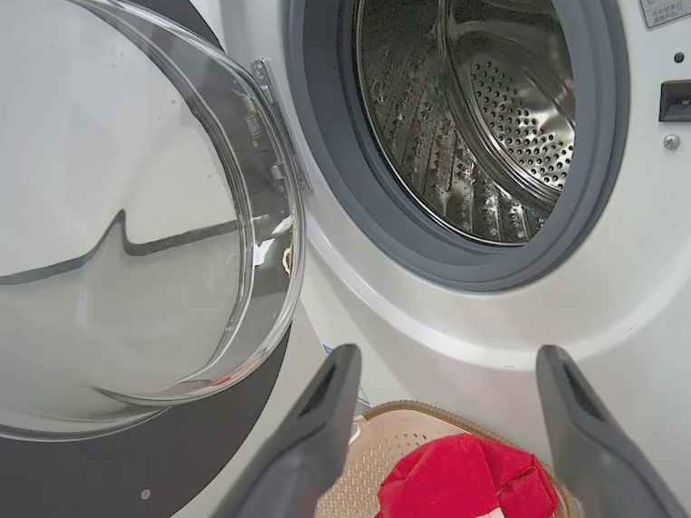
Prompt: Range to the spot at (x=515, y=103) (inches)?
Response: 25.2

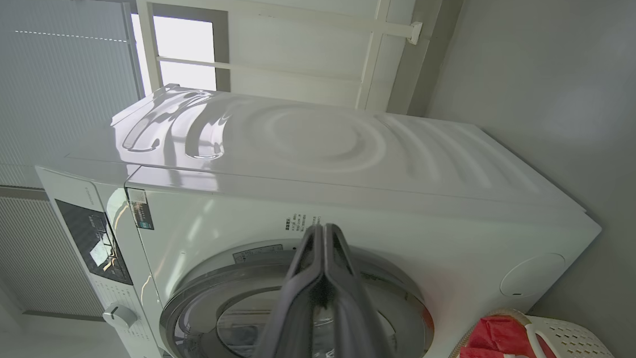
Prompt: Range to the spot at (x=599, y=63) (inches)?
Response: 18.2

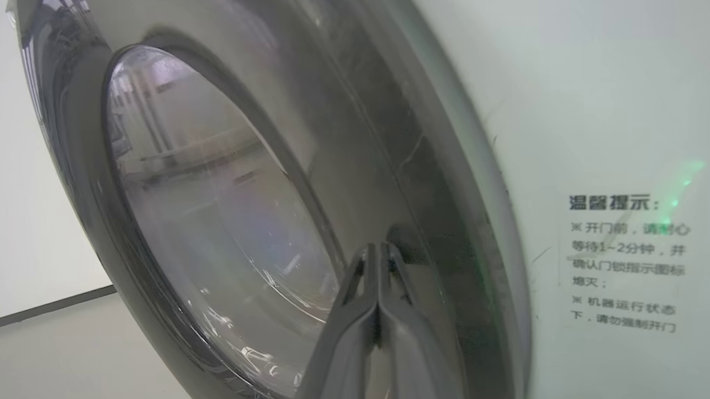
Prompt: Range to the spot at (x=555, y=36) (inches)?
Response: 3.6

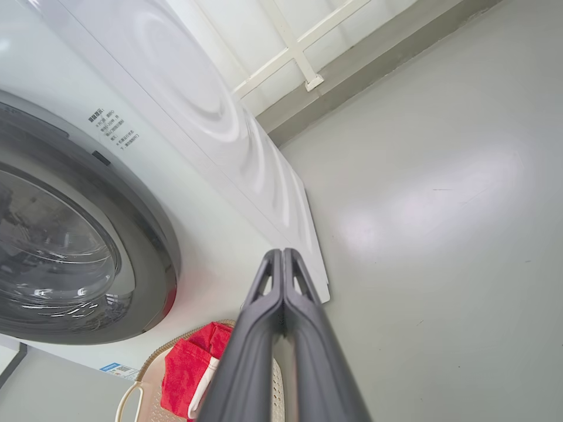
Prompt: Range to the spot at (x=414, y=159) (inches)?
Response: 28.2

